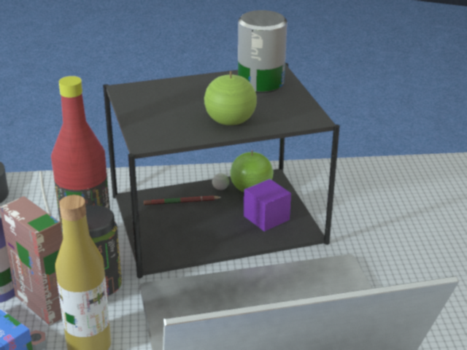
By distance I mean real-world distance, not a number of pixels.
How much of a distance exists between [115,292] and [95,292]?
0.550 ft

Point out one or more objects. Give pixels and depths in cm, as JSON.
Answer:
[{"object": "pencil", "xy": [180, 200], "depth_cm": 137.5}, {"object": "ball", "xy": [220, 181], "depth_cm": 139.4}]

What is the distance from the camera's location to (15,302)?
117.5 centimetres

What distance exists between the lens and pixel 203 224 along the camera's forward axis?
1.328 metres

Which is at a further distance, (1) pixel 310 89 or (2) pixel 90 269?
(1) pixel 310 89

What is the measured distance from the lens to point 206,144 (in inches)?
44.83

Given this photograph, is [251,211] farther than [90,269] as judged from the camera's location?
Yes

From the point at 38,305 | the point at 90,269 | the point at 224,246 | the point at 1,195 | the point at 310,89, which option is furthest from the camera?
the point at 310,89

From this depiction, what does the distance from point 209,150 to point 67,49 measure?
1148 mm

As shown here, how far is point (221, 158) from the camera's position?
118.64 inches

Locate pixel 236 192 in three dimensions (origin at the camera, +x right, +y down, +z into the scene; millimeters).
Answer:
(4, 29, 1408)

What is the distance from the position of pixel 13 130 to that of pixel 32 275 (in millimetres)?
2170

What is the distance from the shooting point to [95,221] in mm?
1132

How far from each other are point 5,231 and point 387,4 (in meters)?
3.576

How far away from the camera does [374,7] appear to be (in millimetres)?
4316

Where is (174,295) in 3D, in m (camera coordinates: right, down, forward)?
(-0.084, 0.173, 1.172)

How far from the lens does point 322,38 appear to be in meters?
3.966

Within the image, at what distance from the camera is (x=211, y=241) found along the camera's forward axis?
1.288m
